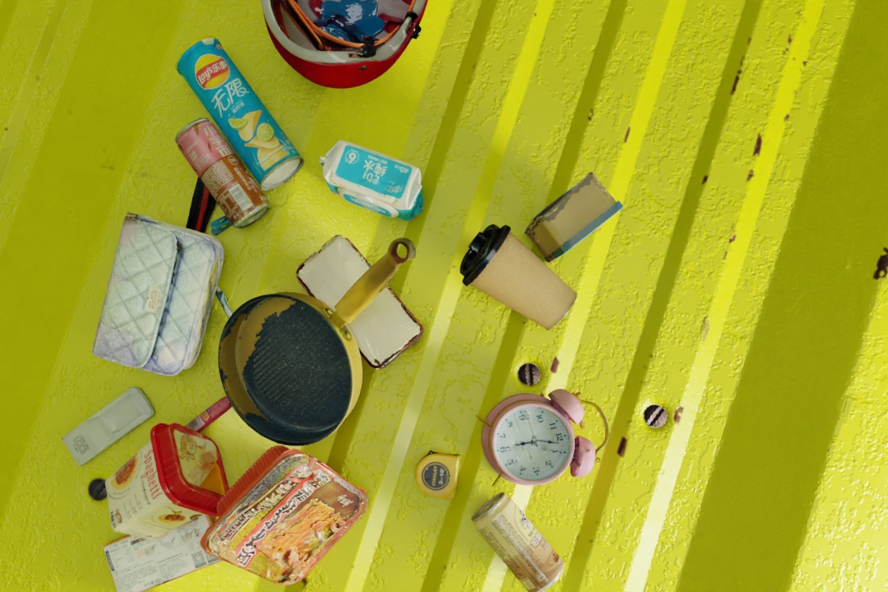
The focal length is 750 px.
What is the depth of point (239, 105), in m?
0.981
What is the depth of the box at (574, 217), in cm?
90.8
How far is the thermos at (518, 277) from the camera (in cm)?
95.9
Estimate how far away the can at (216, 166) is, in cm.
100.6
